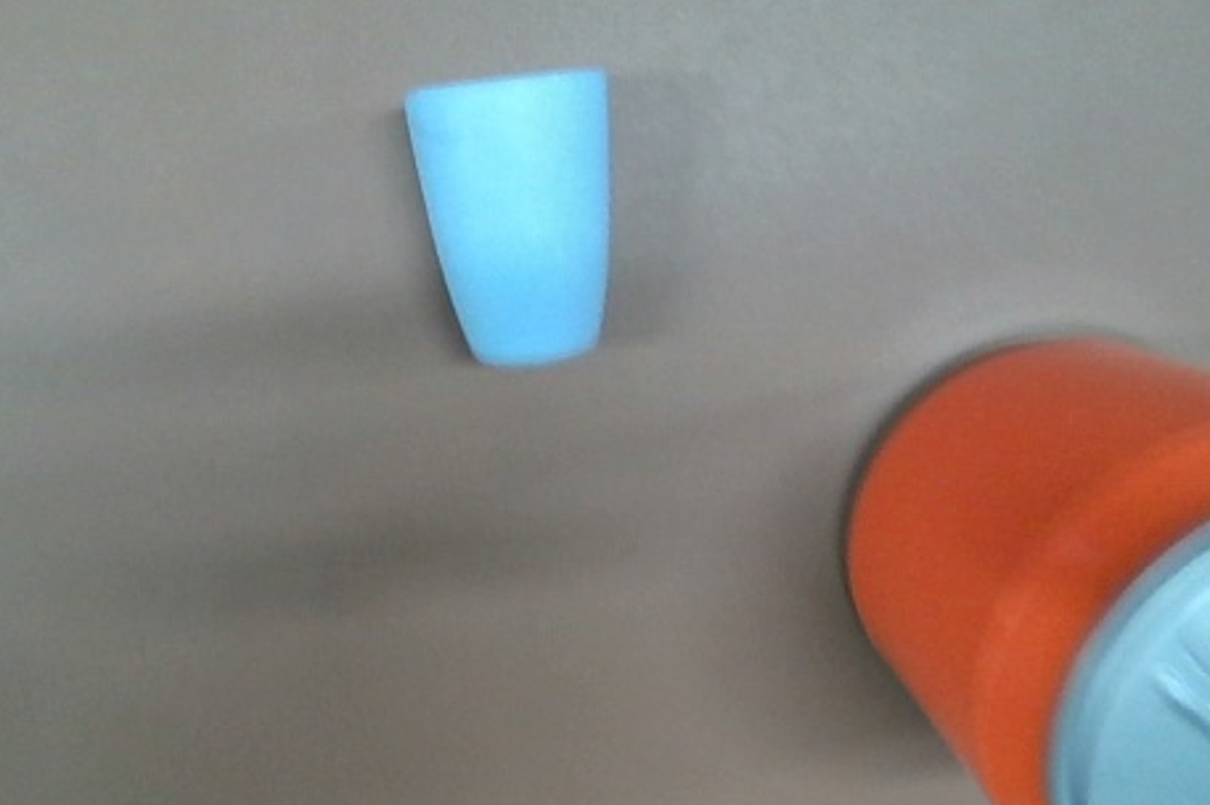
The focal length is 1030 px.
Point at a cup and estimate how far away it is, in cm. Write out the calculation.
Pixel: (509, 149)
Opposite edges: (504, 77), (539, 363)
Span in pixels = √((539 - 504)² + (363 - 77)²) = 288 px
Physical span ≈ 10.7 cm
Depth = focal length × physical span / span in pixels = 1030 × 10.7 / 288 = 38.3 cm
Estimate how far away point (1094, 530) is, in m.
0.295
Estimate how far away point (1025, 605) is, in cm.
30.6
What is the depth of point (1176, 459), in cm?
29.4
